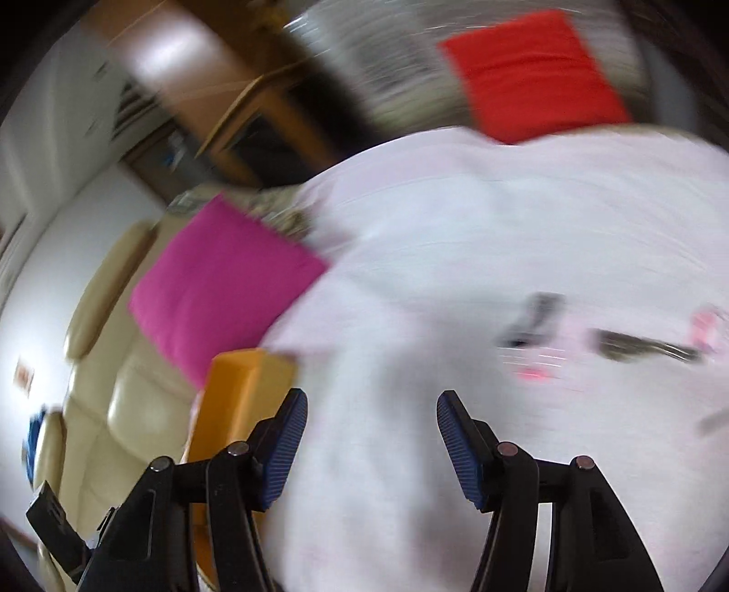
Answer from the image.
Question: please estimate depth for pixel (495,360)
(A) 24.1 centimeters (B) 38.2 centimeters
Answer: (A) 24.1 centimeters

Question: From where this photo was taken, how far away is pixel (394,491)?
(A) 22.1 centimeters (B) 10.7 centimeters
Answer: (A) 22.1 centimeters

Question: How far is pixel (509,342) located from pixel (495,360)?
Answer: 2.2 centimeters

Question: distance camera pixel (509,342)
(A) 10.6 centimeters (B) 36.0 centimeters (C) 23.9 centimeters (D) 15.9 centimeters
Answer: (C) 23.9 centimeters

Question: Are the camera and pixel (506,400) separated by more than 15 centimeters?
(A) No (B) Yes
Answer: (B) Yes

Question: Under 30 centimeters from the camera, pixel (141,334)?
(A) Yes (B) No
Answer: (B) No

